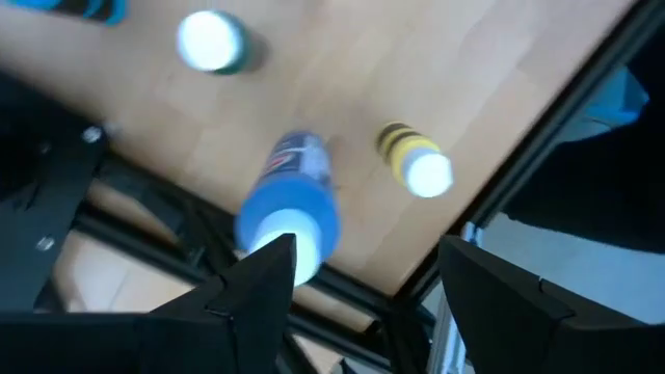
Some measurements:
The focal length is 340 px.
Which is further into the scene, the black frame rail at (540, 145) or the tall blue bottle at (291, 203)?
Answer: I'd go with the black frame rail.
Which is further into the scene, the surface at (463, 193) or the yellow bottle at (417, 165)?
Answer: I'd go with the surface at (463, 193).
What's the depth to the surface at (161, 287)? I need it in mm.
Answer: I'd estimate 324 millimetres.
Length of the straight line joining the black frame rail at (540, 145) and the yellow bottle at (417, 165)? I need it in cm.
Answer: Around 17.0 centimetres, point to point.
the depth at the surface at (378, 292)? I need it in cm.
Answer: 33.9 centimetres.
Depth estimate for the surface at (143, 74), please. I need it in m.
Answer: Looks like 0.259 metres.
